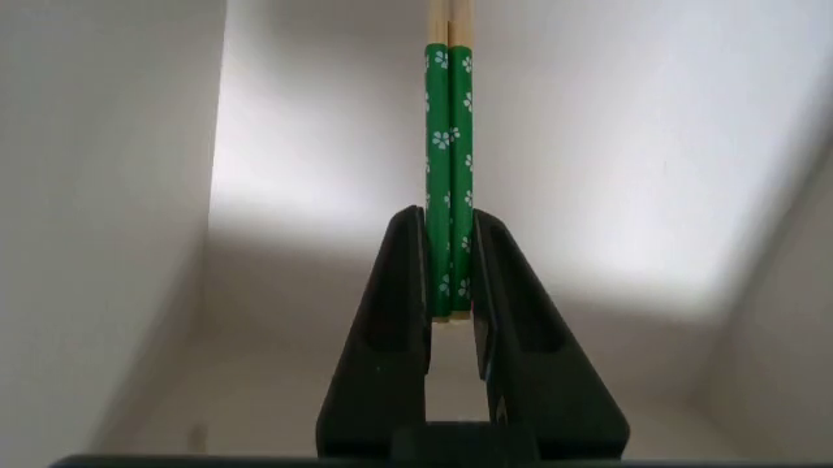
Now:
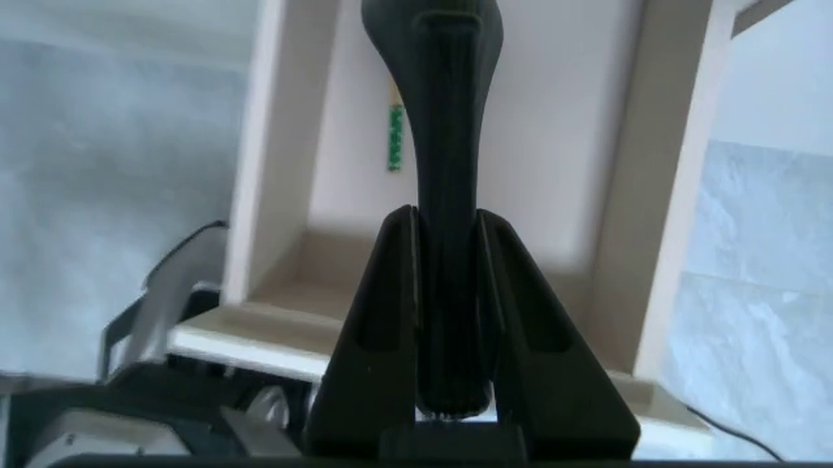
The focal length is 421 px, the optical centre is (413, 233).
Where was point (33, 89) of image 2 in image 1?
out of view
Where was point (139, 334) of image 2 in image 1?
out of view
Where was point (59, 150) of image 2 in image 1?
out of view
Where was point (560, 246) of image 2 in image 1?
[681, 276]
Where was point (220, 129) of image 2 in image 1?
out of view
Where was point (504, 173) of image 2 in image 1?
[617, 142]
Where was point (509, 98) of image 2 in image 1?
out of view
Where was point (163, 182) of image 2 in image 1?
out of view
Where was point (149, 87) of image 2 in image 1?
out of view
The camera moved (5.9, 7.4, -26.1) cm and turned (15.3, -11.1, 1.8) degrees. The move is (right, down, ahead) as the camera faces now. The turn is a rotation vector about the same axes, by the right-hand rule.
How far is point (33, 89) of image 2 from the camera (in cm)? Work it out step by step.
Same point in image 1: out of view, so can't triangulate
Estimated depth ≈ 90.5 cm
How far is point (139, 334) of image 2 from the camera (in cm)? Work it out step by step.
Same point in image 1: out of view, so can't triangulate
Estimated depth ≈ 66.1 cm
